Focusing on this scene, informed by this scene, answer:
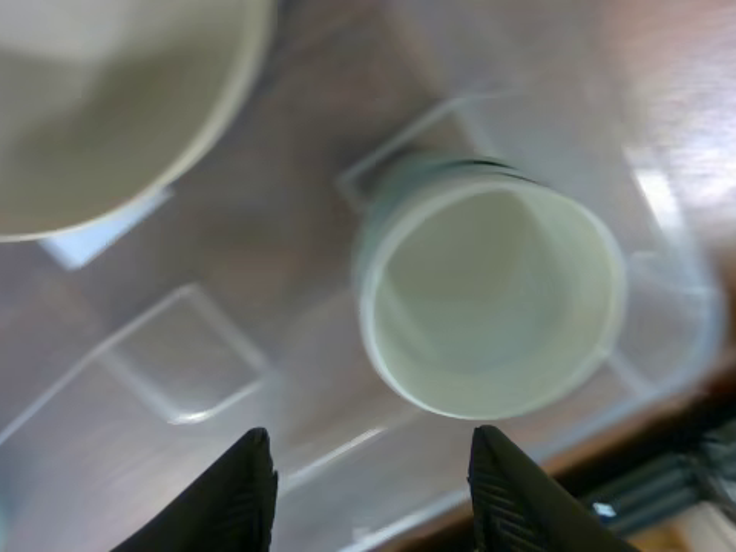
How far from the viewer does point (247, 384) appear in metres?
0.309

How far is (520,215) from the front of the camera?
255 millimetres

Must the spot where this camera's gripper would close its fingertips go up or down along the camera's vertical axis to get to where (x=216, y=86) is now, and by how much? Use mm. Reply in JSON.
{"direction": "up", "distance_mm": 101}

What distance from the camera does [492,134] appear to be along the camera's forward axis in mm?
255

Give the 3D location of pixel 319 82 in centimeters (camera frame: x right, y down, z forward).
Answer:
(-2.3, -9.4, 24.3)

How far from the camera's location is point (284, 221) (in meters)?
0.270

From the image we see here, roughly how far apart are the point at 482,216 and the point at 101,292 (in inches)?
8.43

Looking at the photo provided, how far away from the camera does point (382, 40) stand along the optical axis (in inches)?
9.32

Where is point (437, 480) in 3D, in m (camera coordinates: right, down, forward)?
(0.049, 0.143, 0.346)

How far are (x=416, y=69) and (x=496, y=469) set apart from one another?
0.211 metres

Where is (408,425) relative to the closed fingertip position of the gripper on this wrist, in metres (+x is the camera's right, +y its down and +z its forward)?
(0.026, 0.064, 0.231)

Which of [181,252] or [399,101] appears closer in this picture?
[399,101]

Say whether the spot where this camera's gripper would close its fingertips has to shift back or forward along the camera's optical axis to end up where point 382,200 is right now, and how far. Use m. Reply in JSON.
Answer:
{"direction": "forward", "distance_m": 0.172}

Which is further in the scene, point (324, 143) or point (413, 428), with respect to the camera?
point (413, 428)

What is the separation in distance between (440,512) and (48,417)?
0.270 m

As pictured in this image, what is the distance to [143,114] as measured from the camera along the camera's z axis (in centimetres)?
21.8

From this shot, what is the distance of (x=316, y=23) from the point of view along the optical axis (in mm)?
233

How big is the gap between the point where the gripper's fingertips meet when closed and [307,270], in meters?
0.193

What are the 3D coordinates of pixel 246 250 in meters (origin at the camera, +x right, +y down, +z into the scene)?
(-0.067, -0.014, 0.275)

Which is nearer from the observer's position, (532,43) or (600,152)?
(532,43)

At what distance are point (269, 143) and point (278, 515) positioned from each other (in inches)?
10.17

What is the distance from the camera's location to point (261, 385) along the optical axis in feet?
1.017

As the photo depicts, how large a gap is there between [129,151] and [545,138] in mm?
197

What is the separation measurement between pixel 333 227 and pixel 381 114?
64mm

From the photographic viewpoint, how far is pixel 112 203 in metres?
0.174
